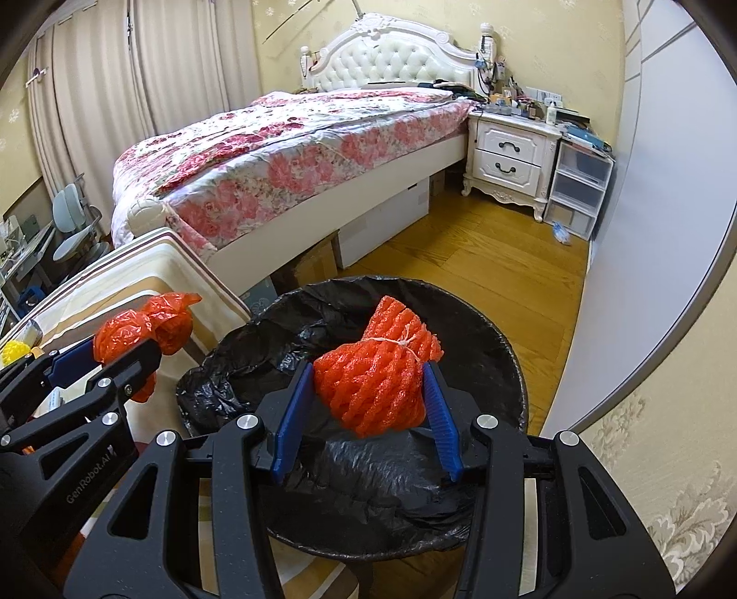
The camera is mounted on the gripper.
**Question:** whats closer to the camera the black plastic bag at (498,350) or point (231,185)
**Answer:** the black plastic bag at (498,350)

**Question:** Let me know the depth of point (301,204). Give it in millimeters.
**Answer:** 805 mm

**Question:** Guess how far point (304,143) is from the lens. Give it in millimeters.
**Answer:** 709 mm

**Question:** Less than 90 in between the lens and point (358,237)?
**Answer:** yes

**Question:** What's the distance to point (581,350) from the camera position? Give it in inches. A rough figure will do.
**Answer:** 26 in

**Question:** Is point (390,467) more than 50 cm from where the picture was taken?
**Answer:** no

